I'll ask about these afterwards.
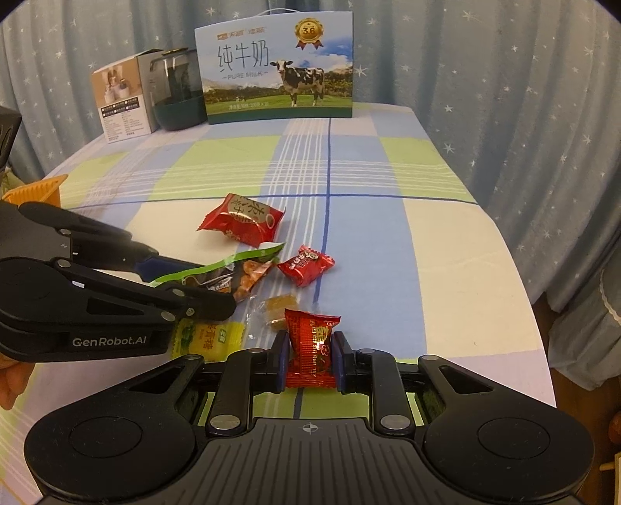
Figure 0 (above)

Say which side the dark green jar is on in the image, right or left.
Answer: left
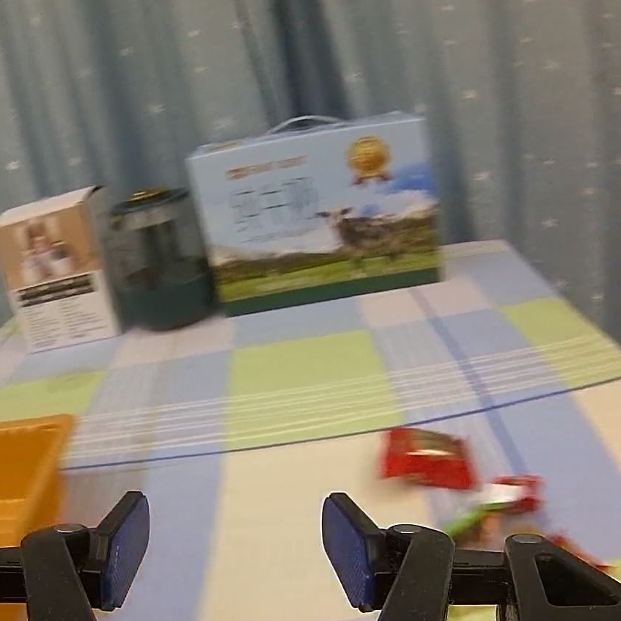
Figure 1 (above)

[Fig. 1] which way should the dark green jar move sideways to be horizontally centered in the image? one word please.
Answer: right
